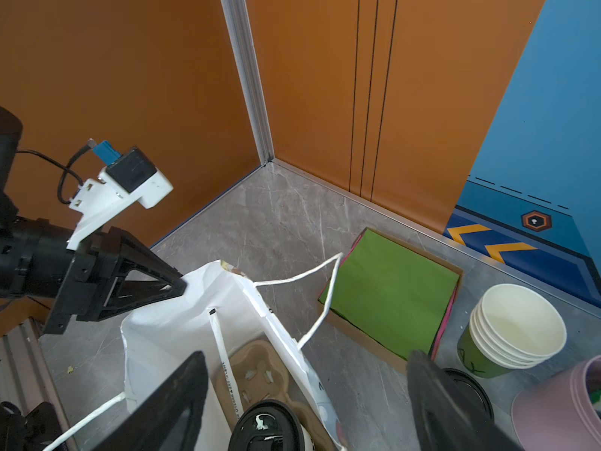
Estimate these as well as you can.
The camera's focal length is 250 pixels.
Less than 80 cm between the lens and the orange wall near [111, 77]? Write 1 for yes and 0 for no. 1
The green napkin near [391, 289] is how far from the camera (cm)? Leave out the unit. 48.7
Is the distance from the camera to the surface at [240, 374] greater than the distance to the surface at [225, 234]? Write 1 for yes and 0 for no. 0
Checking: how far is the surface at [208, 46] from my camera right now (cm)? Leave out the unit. 63.1
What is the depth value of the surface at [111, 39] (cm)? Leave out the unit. 49.3
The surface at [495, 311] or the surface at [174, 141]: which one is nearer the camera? surface at [495, 311]
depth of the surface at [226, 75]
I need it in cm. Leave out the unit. 69.8
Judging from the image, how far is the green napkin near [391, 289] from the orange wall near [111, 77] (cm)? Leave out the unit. 68.7
